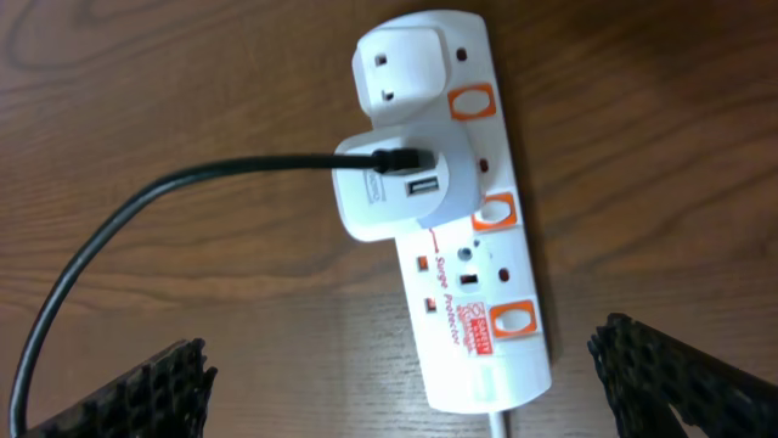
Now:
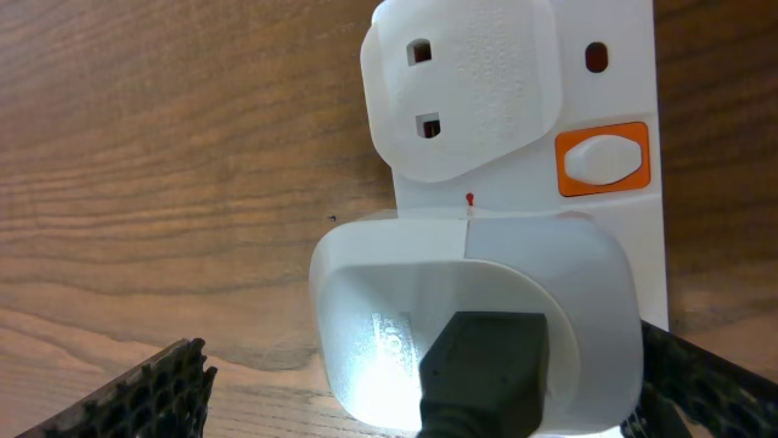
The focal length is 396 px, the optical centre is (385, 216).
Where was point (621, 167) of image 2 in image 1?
[481, 105]
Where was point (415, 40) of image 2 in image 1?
[377, 54]
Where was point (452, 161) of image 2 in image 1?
[402, 111]
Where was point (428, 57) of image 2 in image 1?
[385, 61]
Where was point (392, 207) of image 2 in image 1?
hidden
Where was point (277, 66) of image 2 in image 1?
[304, 80]
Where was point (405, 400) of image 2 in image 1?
[383, 215]
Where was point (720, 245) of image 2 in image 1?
[546, 147]
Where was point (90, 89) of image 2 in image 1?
[180, 106]
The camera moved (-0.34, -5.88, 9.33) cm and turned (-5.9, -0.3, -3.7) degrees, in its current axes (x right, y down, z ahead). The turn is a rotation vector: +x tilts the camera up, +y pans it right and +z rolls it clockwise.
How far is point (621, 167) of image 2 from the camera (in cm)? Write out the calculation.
Match in image 1: (481, 105)
Lens distortion: small
With the camera's turn undone = (481, 105) rotated by (5.9, 0.3, 3.7) degrees = (495, 66)
Shift in x = 495 − 621 = -126 px
Pixels from centre = 495 − 385 = 110 px
Depth = (focal length × move right − pixels from centre × move ahead) ÷ shift = (396 × (-0.34) − 110 × 9.33) ÷ (-126) = (-134.64 − 1026.3) ÷ (-126) = -1160.94 ÷ (-126) = 9.2 cm
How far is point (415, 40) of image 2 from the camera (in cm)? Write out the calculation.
Match in image 1: (377, 54)
Lens distortion: small
With the camera's turn undone = (377, 54) rotated by (5.9, 0.3, 3.7) degrees = (391, 4)
Shift in y = 4 − 40 = -36 px
Pixels from centre = 4 − 216 = -212 px
Depth = (focal length × move down − pixels from centre × move ahead) ÷ shift = (396 × (-5.88) − (-212) × 9.33) ÷ (-36) = (-2328.48 − (-1977.96)) ÷ (-36) = -350.52 ÷ (-36) = 9.7 cm
